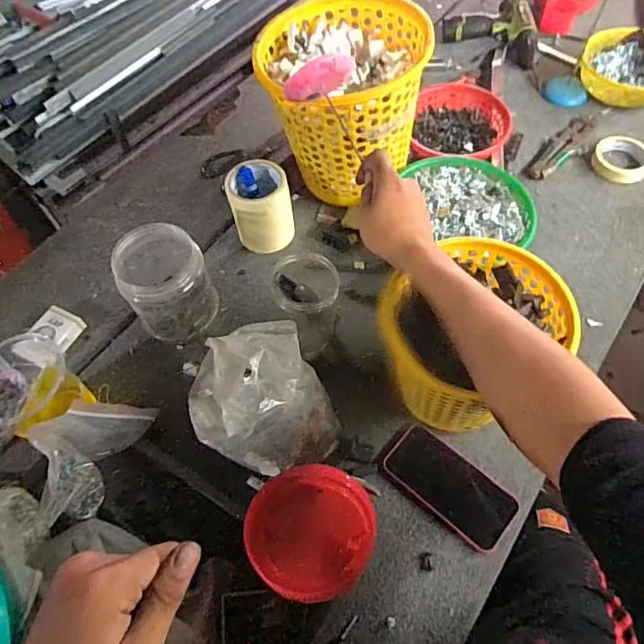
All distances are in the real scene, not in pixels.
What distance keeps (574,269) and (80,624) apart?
0.788 meters

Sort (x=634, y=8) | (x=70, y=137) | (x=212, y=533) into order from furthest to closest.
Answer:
(x=70, y=137) > (x=634, y=8) > (x=212, y=533)

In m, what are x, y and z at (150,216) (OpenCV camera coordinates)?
(-0.304, -0.187, 0.894)

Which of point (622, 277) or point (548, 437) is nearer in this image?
point (548, 437)

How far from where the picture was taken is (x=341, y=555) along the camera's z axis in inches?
20.95

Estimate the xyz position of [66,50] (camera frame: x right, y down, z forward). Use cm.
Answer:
(-76.7, -81.6, 151.6)

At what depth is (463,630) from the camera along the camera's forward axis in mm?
554

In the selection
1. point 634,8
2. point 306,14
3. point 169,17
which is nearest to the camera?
point 306,14

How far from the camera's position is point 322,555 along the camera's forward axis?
531 millimetres

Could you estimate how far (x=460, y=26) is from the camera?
109.0 cm

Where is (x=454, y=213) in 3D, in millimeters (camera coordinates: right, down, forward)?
(199, -162, 757)

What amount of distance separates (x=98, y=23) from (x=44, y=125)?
0.396 metres

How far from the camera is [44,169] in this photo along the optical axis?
1490 mm

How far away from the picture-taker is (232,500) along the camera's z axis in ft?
1.973

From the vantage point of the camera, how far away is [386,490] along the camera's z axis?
623mm

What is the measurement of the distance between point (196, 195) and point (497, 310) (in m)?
0.634

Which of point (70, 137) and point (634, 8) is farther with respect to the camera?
point (70, 137)

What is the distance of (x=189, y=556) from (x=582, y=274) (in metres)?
0.726

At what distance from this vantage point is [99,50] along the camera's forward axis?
5.089ft

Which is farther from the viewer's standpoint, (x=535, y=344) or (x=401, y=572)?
(x=401, y=572)

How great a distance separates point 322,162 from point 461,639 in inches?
25.80

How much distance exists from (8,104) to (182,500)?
1.401 m

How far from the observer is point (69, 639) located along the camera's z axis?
0.877ft
